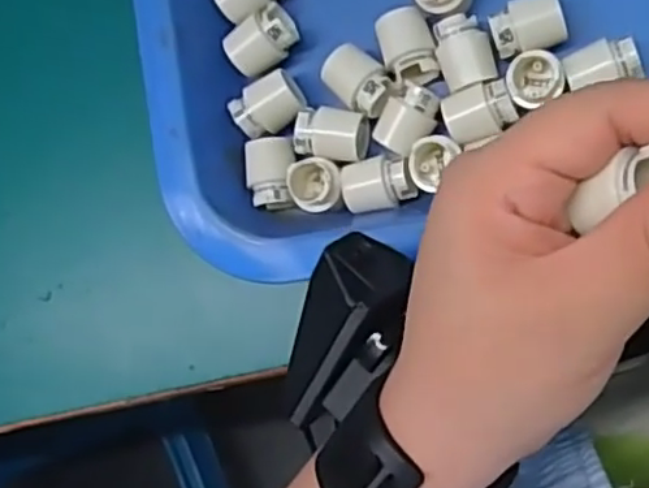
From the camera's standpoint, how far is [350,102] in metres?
0.318

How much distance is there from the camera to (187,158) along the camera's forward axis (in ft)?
1.066

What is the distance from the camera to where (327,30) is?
34.1cm

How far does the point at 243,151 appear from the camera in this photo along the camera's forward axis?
1.104ft

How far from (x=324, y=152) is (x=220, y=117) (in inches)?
1.78

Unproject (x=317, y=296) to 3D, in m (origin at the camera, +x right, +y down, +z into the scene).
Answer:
(-0.001, 0.017, 0.260)

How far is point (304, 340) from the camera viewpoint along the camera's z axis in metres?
0.272

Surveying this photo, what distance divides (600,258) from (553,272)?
11 millimetres

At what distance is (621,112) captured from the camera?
0.575ft

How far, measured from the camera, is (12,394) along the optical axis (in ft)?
2.135

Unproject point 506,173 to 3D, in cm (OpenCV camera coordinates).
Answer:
(4.4, -1.7, 18.6)

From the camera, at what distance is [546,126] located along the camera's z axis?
0.183 m

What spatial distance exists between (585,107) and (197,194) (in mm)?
179

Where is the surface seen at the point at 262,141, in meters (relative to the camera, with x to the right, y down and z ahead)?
(-0.024, -0.042, 0.336)

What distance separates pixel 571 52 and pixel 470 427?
0.160 meters

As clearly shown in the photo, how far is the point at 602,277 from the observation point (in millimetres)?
174

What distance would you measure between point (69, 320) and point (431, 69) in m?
0.454
